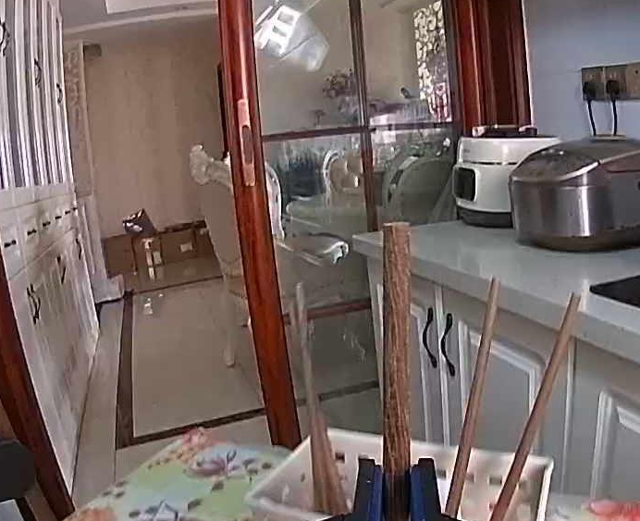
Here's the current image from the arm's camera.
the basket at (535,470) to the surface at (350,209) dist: 137 cm
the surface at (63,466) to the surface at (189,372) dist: 117 cm
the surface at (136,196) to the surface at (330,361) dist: 462 cm
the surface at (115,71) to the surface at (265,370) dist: 491 cm
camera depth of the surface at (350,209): 162 cm
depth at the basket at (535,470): 28 cm
